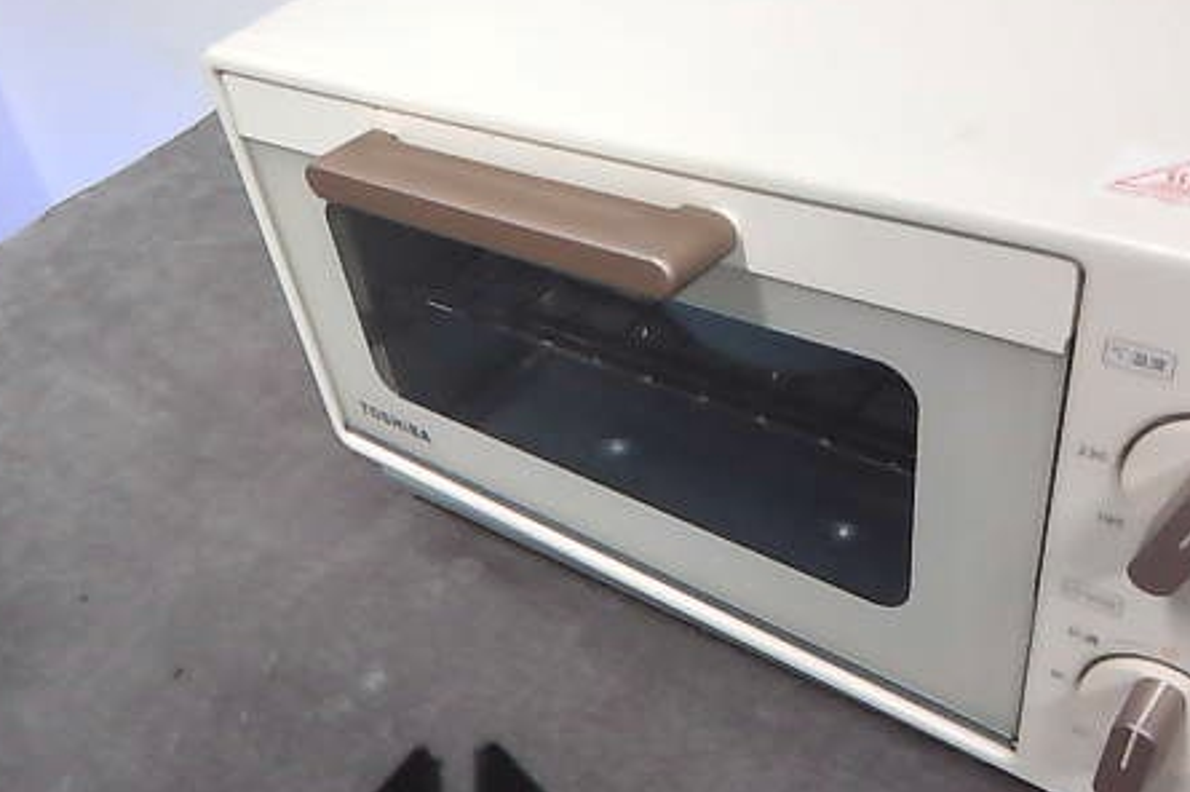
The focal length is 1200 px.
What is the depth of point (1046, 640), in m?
0.30
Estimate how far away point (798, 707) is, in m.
0.41
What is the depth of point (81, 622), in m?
0.52
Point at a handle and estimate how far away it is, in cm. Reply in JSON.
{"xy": [640, 250], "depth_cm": 28.1}
